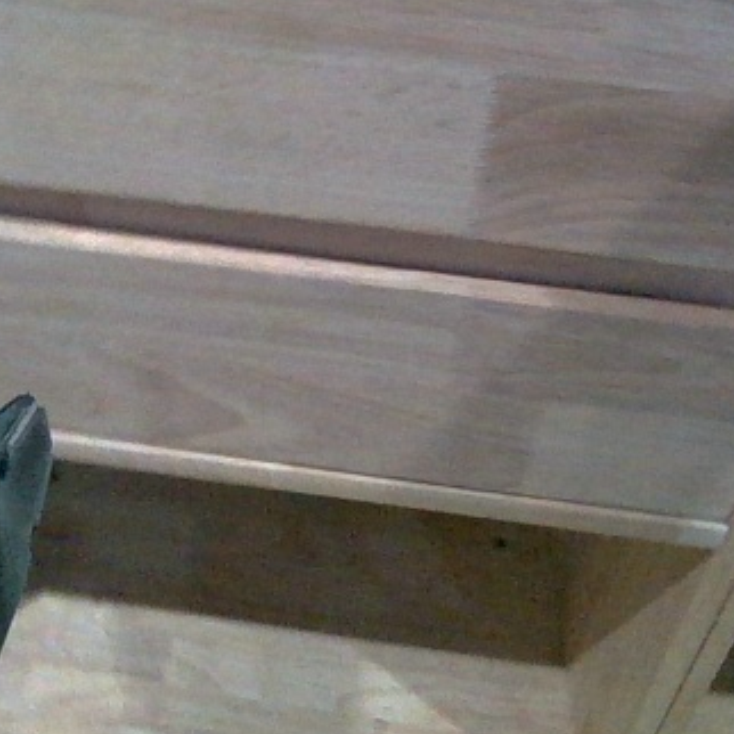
Input: What's the approach-axis offset to the drawer fronts at (263, 76) from the fingertips, in mm? No need to be exact.
Output: 289 mm
Input: For the next grasp on the drawer fronts at (263, 76), shift left or shift right?
Output: Left
